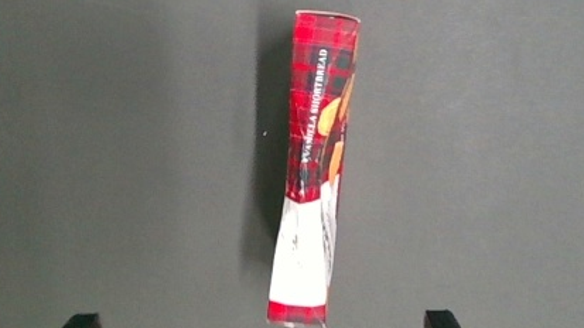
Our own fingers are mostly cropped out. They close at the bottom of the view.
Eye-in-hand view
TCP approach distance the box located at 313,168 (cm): 19.3
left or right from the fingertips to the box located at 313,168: right
